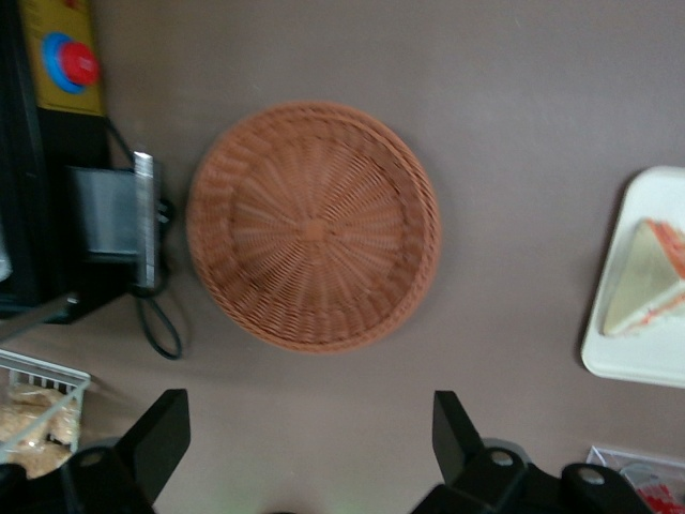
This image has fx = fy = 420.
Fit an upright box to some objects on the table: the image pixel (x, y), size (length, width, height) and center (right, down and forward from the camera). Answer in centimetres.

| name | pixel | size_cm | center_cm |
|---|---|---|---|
| round wicker basket | [313, 226] | [28.2, 28.0, 5.9] | [-3.4, -3.1, 50.2] |

